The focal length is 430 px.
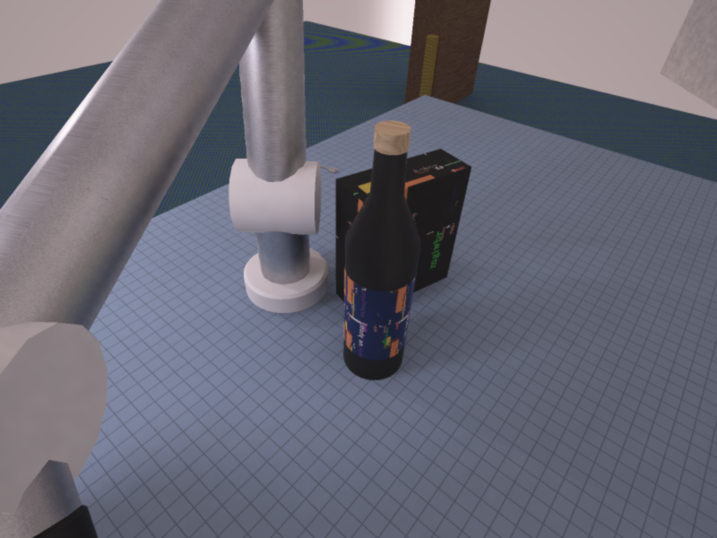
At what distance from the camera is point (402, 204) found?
39.5cm

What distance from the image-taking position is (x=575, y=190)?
35.02 inches

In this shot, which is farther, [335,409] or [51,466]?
[335,409]

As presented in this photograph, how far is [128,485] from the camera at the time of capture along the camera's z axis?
0.425 m

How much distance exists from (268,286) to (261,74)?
0.883ft

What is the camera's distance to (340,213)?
53.6 cm

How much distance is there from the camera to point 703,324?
2.020 feet

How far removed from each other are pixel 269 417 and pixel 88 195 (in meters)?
0.322

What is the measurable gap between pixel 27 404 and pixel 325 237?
56.3 cm

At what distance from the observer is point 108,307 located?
60.3 centimetres

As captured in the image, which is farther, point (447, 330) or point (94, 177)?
point (447, 330)

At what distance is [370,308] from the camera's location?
0.445 m

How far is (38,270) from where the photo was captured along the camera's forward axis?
223 millimetres

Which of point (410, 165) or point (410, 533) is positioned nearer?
point (410, 533)

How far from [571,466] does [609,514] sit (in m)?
0.050

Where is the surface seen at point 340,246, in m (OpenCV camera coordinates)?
(-0.024, -0.030, 0.569)

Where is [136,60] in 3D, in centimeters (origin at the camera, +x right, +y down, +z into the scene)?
(-14.8, -13.9, 28.8)

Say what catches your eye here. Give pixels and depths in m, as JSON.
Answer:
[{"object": "bottle", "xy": [381, 263], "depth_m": 0.404}]
